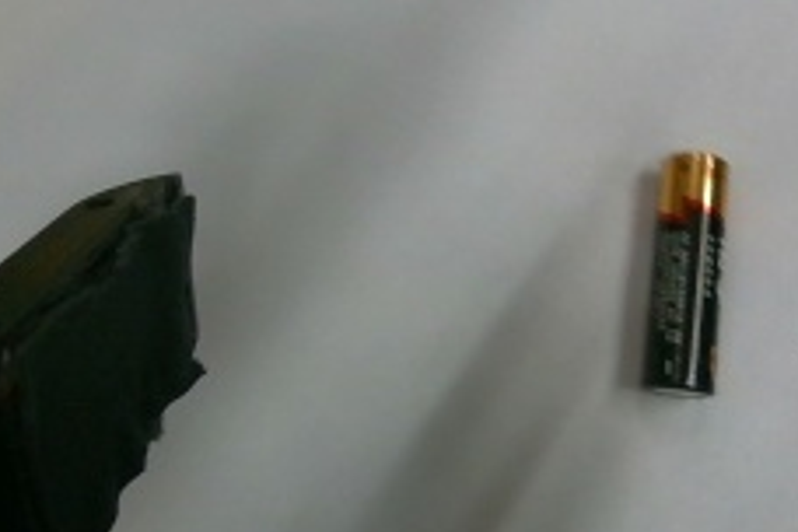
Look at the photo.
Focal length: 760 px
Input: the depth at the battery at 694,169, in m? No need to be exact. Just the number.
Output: 0.16
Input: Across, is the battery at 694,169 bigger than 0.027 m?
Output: no
